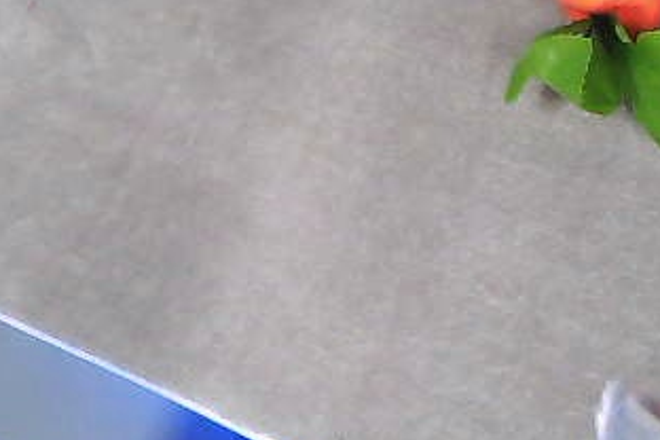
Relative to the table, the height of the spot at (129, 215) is 0.0 in.
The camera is 13.7 in above the table.
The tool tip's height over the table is 8.8 in.
